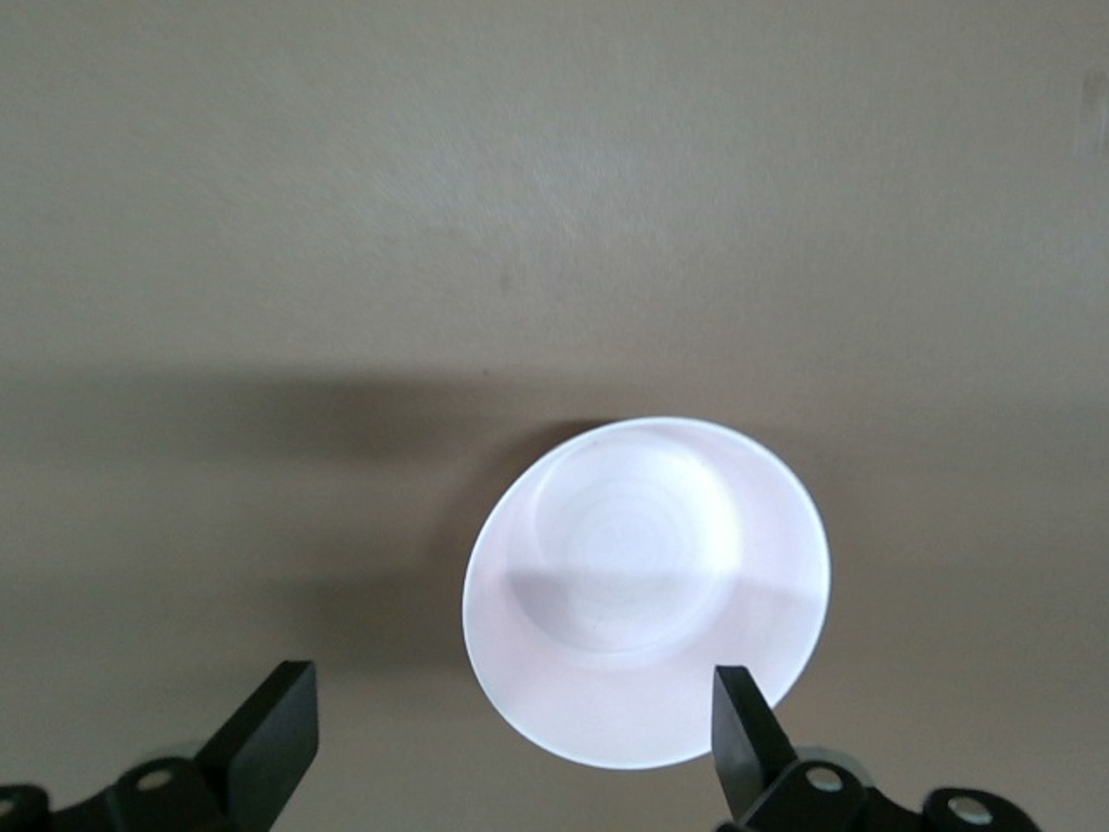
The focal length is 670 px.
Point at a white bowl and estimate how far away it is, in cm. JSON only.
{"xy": [652, 555], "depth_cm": 25.5}
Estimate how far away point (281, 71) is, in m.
0.206
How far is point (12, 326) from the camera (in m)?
0.210
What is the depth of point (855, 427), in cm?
25.8
